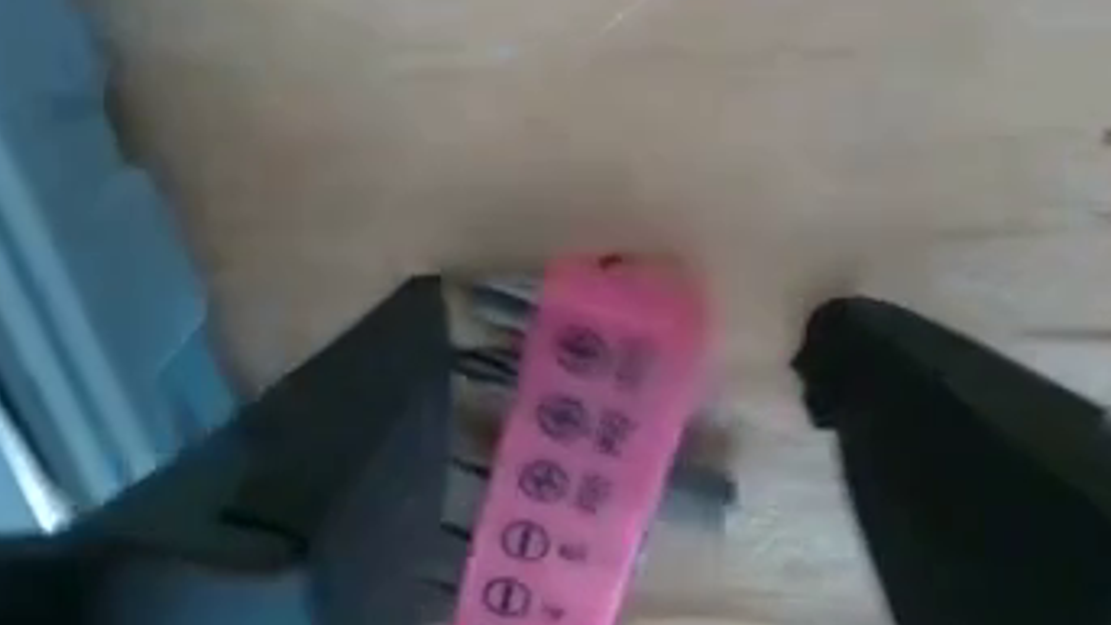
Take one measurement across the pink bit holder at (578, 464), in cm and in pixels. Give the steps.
True size ≈ 1.8 cm
Edge pixels: (497, 445), (662, 491)
Apparent size = sqrt((662 - 497)^2 + (491 - 445)^2) = 171 px
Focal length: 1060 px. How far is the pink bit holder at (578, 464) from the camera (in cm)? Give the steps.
Depth = focal length * true size / apparent size = 1060 * 1.8 / 171 = 11.2 cm
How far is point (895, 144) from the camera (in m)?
0.101
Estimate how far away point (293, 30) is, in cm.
11.0
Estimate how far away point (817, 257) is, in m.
0.106
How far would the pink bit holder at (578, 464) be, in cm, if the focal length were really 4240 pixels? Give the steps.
Depth = focal length * true size / apparent size = 4240 * 1.8 / 171 = 44.6 cm
